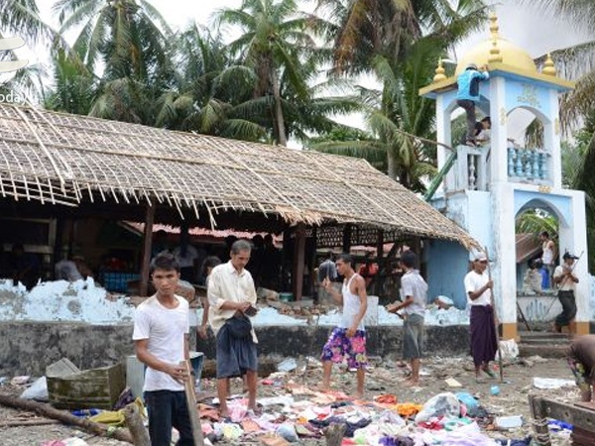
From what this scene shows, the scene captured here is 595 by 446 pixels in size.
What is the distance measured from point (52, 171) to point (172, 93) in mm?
13156

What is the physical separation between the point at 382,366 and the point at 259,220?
16.8ft

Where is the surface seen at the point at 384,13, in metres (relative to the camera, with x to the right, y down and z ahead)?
(2.60, -6.27, 21.15)

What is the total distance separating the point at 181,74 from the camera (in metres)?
23.3

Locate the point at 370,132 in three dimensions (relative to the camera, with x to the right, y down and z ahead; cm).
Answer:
(227, -282, 2202)

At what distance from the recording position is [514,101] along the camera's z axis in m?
13.5

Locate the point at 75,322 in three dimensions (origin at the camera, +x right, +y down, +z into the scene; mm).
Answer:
(-2749, 1237, 8890)

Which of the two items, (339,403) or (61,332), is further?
(61,332)

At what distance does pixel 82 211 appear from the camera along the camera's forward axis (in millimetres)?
12688

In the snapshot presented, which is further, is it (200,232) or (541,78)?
(200,232)

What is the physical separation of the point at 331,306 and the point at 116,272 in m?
4.60

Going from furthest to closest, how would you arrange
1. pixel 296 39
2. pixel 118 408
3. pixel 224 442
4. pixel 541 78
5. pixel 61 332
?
pixel 296 39, pixel 541 78, pixel 61 332, pixel 118 408, pixel 224 442

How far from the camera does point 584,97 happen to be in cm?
1473

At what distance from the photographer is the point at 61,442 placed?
17.3ft

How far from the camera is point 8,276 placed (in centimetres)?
1218

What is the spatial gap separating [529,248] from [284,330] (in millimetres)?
15532

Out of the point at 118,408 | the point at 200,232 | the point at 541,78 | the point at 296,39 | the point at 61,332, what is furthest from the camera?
the point at 296,39

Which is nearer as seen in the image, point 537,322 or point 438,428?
point 438,428

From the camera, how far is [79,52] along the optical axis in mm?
23139

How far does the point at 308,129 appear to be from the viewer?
2326cm

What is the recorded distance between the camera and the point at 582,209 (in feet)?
46.3

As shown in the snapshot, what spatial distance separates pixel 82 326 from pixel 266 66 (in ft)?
48.1

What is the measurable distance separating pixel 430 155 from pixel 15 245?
12.4 meters
